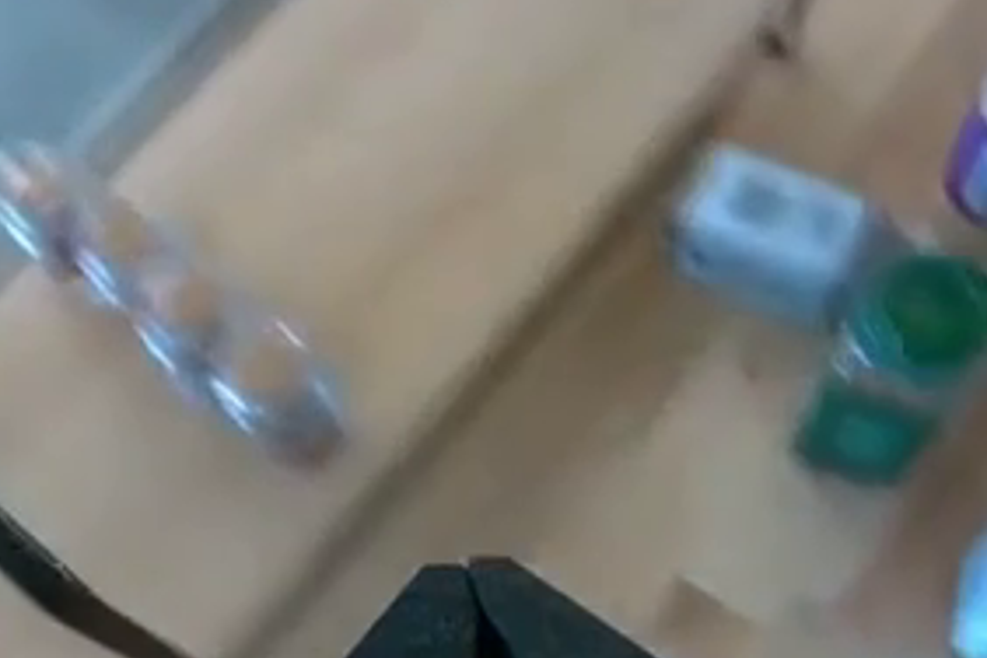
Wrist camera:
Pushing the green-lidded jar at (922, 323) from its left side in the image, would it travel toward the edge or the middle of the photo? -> the edge
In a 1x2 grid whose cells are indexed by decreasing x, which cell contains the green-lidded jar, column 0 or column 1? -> column 0
